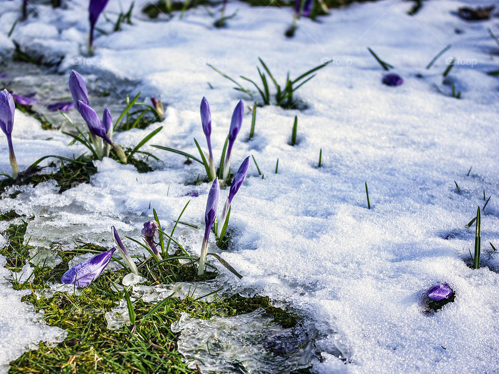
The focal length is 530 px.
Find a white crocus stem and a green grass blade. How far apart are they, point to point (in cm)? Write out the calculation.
White crocus stem: pixel (222, 219), depth ≈ 46.0 cm
Green grass blade: pixel (177, 152), depth ≈ 55.0 cm
Gap in the image plane ≈ 7.7 cm
Depth gap = 55.0 - 46.0 = 9.0 cm
Total distance = √(gap in the image plane² + depth gap²) = √(7.7² + 9.0²) = 11.8 cm
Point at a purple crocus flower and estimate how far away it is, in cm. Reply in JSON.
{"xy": [209, 222], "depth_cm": 43.0}
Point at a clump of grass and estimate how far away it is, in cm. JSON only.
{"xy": [280, 90], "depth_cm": 68.5}
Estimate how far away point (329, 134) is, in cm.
63.3
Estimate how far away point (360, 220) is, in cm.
49.0
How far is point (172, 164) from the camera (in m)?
0.585
